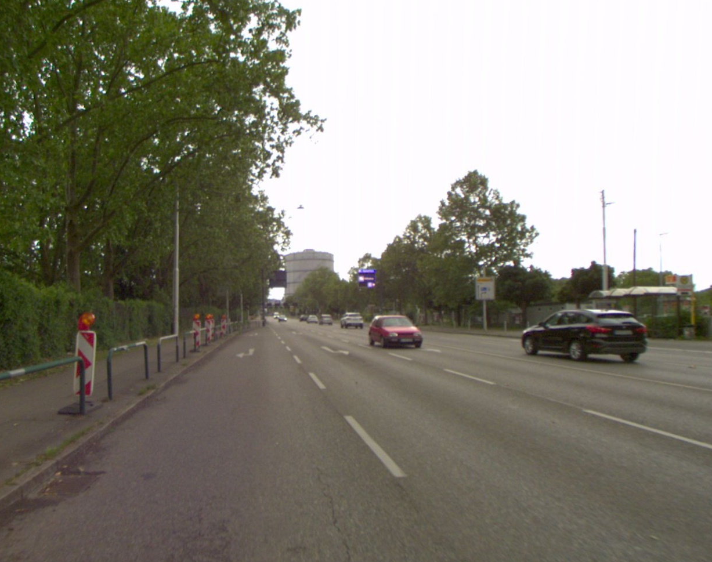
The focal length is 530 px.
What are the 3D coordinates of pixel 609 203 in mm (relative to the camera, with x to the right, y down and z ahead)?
(14929, -4593, 36322)

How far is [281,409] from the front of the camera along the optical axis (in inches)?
349

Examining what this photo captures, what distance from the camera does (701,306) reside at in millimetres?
30321

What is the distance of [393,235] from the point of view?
2764 inches

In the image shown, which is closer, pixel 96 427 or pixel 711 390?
pixel 96 427

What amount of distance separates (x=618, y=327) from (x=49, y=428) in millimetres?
14475

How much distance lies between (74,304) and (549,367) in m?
15.1

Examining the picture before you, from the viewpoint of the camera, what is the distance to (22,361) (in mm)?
12156

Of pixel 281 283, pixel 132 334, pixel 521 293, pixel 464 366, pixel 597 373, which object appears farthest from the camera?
pixel 281 283

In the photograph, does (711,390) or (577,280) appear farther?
(577,280)

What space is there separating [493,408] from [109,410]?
6413mm

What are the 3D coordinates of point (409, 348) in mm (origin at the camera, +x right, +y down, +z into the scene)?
(2041, 2852, 22763)

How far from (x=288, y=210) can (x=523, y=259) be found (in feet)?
78.5

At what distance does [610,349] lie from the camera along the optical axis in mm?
15962

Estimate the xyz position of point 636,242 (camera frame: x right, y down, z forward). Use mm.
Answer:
(16672, -2212, 36549)

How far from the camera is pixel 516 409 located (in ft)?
29.5

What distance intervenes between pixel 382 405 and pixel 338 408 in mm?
790

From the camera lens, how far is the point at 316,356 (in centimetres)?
1904

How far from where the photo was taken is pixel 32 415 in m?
7.60

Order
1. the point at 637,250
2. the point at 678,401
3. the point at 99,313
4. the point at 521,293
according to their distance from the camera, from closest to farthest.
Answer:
the point at 678,401, the point at 99,313, the point at 637,250, the point at 521,293

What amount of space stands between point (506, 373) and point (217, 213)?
1116 inches

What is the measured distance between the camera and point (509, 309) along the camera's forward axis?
55696 mm

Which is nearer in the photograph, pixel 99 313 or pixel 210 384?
pixel 210 384
